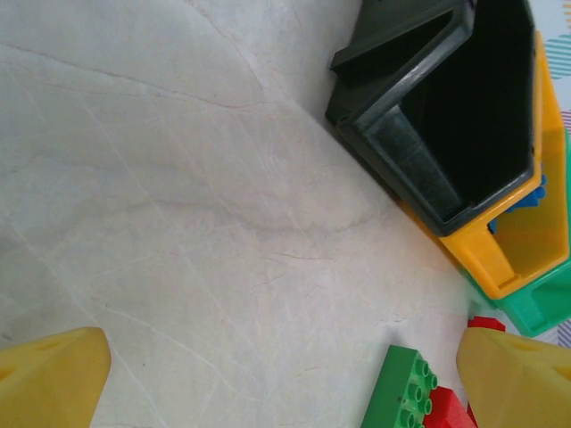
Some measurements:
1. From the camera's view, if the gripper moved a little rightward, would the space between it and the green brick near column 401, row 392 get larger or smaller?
smaller
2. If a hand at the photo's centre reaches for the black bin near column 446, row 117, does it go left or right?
right
